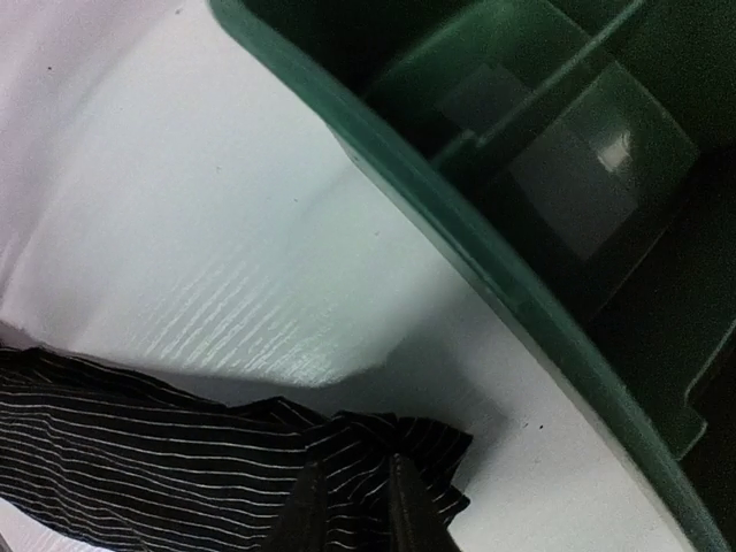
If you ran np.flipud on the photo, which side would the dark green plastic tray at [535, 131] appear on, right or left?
right
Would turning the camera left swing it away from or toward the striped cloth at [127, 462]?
toward
